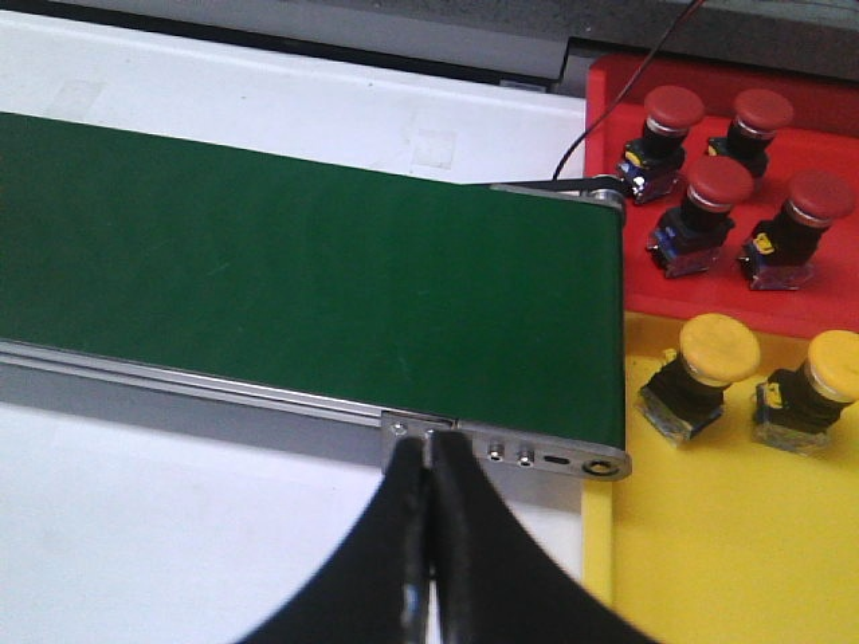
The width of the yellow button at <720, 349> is 36 mm.
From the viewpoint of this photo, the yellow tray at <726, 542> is 334 mm away.
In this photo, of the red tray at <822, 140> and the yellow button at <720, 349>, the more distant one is the red tray.
